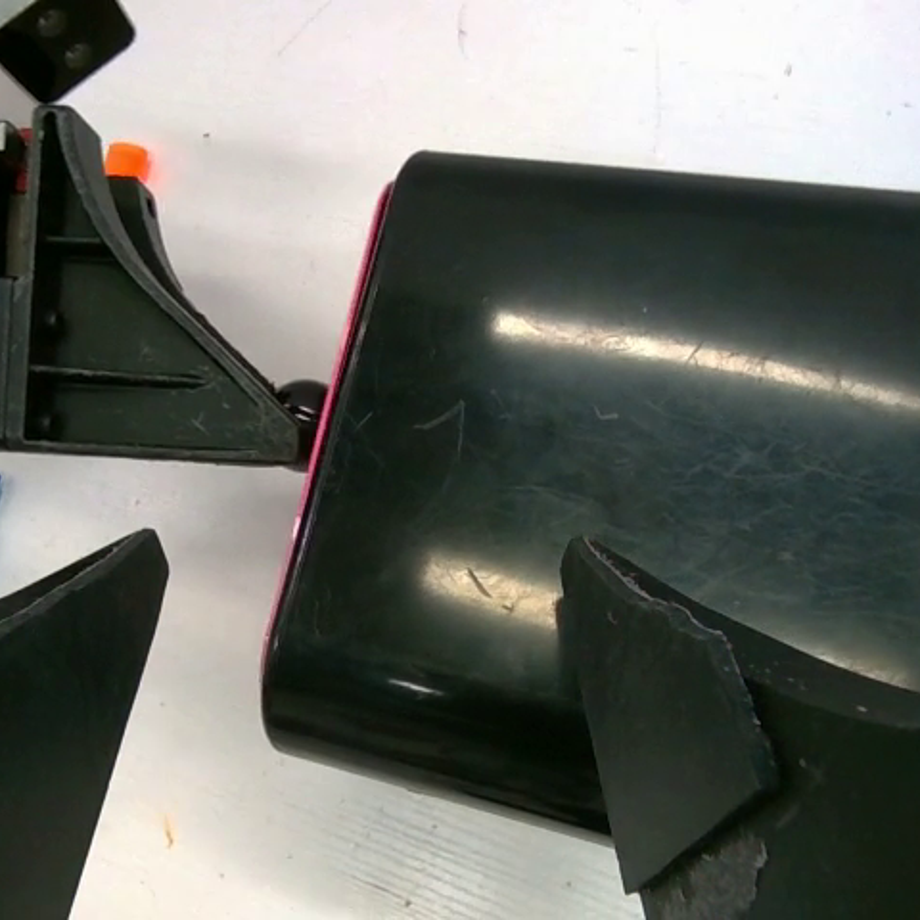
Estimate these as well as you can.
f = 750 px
Prompt: my fingertips and the orange cap seen at [127, 158]: how far apart?
[A] 25 inches
[B] 17 inches
[C] 11 inches
Response: B

